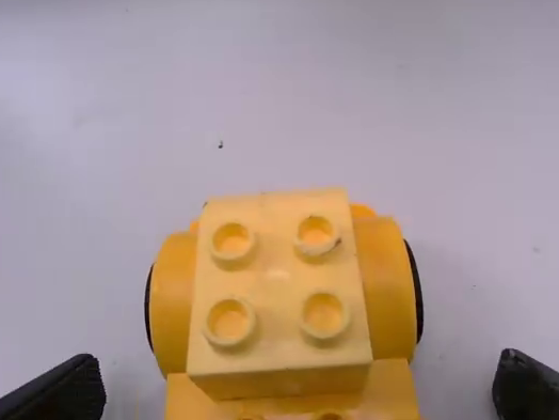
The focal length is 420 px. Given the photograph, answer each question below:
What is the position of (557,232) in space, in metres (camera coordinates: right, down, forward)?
(0.083, 0.007, 0.121)

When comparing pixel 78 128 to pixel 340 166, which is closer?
pixel 340 166

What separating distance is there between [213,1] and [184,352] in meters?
0.191

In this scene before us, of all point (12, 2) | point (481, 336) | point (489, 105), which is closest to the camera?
point (481, 336)

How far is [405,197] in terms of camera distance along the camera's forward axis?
0.134m

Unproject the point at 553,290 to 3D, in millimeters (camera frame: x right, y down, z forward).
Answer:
(75, 22, 111)

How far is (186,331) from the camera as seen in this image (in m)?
0.086

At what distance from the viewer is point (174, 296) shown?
8.7 centimetres

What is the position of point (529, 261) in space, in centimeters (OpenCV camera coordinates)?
(7.2, 1.5, 11.7)

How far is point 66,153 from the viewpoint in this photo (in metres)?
0.161

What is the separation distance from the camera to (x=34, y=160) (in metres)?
0.160

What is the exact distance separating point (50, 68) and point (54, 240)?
0.327ft

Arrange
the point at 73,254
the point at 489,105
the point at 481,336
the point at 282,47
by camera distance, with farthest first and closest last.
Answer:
the point at 282,47 > the point at 489,105 > the point at 73,254 > the point at 481,336

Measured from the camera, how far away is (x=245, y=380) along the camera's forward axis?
0.238 feet

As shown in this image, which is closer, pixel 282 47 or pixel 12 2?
pixel 282 47

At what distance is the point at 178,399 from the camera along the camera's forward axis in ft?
0.276

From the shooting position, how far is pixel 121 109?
174 mm

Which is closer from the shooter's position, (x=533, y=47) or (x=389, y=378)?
(x=389, y=378)

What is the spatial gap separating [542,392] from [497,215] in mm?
65

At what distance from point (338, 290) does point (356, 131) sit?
9.1 centimetres

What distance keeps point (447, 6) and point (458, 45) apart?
3.2 centimetres

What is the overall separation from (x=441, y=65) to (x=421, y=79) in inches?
0.49

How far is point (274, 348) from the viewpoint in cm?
7.0
